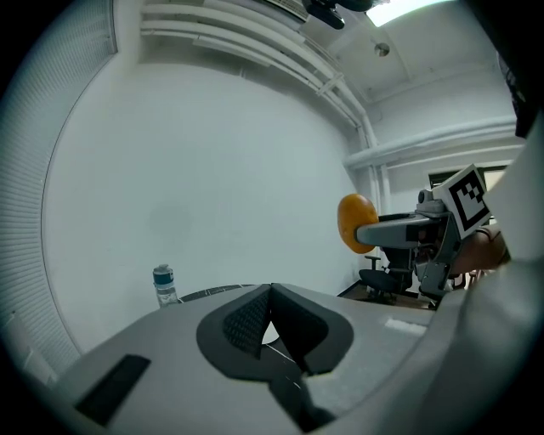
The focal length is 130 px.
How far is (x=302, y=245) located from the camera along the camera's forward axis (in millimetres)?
1172

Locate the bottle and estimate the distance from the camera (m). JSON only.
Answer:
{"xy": [166, 285], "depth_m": 0.330}

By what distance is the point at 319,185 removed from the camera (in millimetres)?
1356

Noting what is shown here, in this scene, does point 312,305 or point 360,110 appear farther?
point 360,110

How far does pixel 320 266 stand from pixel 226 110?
5.772 ft

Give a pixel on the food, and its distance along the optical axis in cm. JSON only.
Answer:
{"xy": [356, 223], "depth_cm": 15.2}

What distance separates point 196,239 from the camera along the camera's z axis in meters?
0.73

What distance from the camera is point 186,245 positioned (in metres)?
0.69

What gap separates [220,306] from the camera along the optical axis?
0.210 feet

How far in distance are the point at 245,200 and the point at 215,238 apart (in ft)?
1.11

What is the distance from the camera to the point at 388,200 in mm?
1434

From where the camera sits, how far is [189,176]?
0.73 m

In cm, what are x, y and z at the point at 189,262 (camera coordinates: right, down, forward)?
(-50.5, 27.8, 69.4)

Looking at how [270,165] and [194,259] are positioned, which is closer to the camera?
[194,259]

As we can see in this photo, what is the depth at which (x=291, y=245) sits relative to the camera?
3.623ft

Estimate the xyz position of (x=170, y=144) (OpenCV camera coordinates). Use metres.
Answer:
(-0.675, -0.491, 0.655)

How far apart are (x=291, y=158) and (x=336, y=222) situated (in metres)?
0.93

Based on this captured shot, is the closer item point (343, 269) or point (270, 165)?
point (270, 165)

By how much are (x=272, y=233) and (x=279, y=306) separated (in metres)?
0.93
